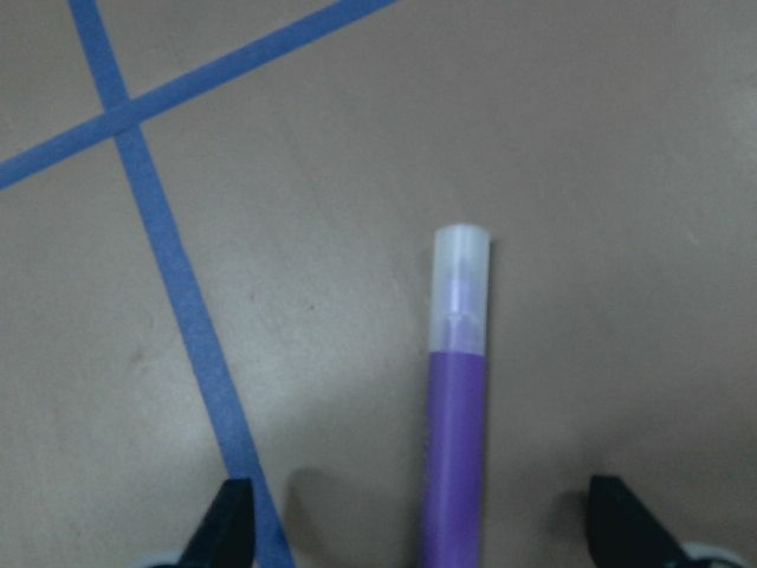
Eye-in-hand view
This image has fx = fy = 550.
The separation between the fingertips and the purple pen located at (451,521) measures 0.019 m.
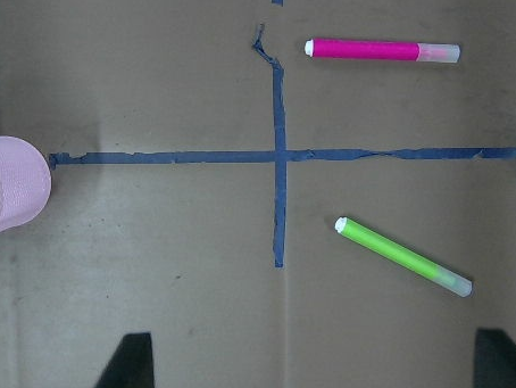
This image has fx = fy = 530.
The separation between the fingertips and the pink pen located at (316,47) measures 0.335 m.
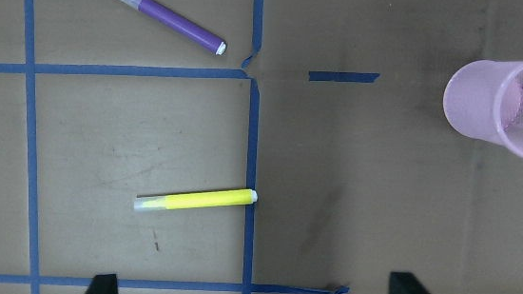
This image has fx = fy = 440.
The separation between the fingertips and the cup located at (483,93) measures 0.325 m.
